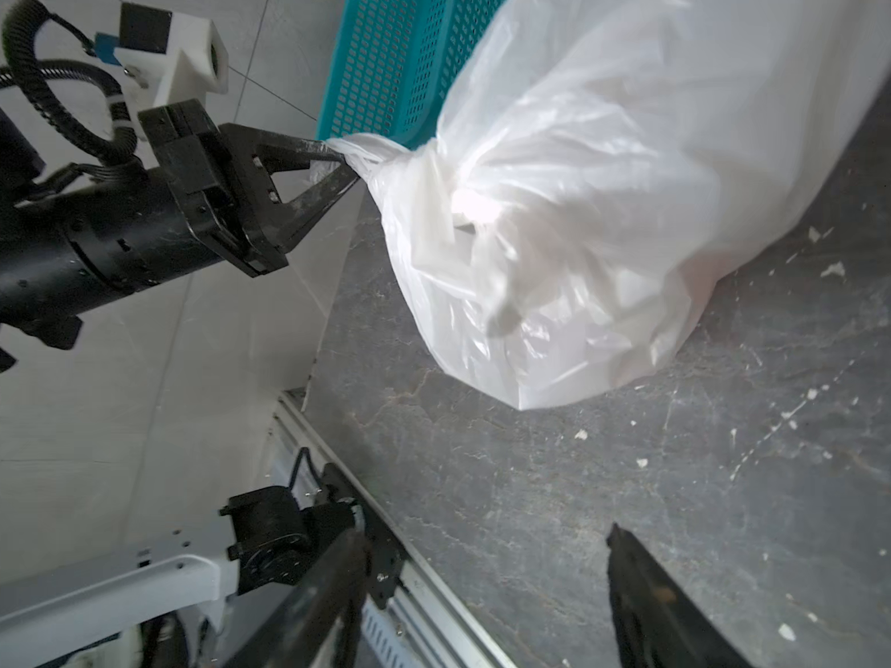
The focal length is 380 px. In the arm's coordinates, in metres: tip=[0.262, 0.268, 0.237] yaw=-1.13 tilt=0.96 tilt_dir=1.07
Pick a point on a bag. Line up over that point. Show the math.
Bag: at (650, 117)
Going straight down, the gripper lands at: (705, 480)
Offset right in the image: about 0.046 m (measured in the arm's xy plane; from this camera angle, the point appears left of the landing spot)
Offset up in the image: about 0.097 m
Image right, in the arm's axes = (cos(yaw), sin(yaw)) = (cos(-1.13), sin(-1.13)) = (0.427, -0.904)
Image up, in the arm's axes = (-sin(yaw), cos(yaw)) = (0.904, 0.427)
Move = offset right * image right + offset up * image up = 0.046 * (0.427, -0.904) + 0.097 * (0.904, 0.427) = (0.107, 0.000) m
New position = tip + move = (0.262, 0.268) + (0.107, 0.000) = (0.369, 0.268) m
Length of the move = sqrt(0.107^2 + 0.000^2) = 0.107 m
Lined up to begin with (within 0.02 m)? 0.107 >= 0.02, so no
